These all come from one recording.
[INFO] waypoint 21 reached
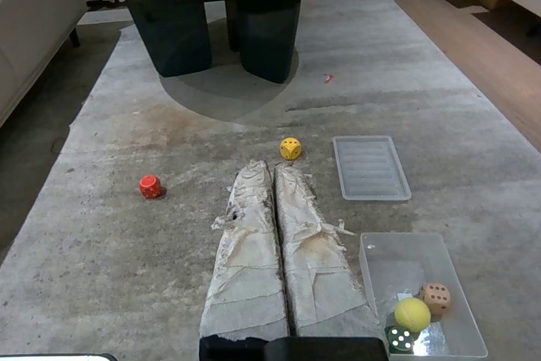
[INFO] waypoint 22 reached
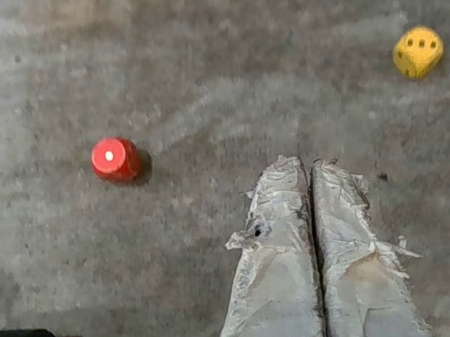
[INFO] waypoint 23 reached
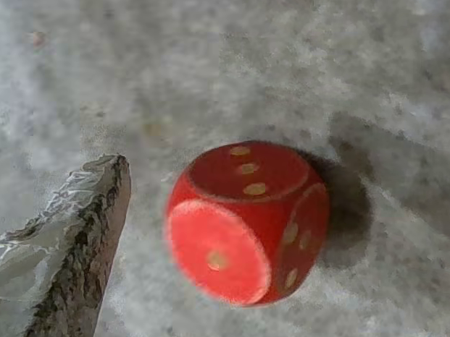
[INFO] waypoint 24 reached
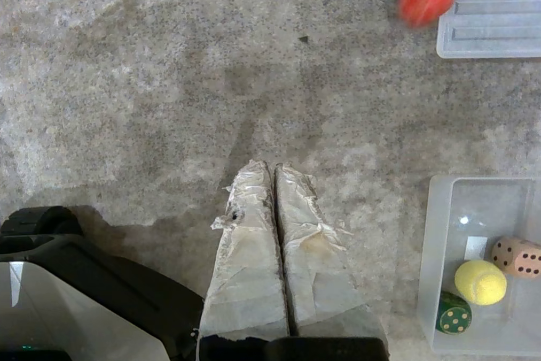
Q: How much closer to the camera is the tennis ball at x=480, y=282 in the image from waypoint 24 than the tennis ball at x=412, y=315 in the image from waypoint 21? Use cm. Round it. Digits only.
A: 17
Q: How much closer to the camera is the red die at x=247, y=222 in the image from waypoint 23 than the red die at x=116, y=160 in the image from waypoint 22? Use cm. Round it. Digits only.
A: 46
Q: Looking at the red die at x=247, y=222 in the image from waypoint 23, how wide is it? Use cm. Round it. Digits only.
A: 6
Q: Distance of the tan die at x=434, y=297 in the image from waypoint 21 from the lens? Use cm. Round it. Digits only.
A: 70
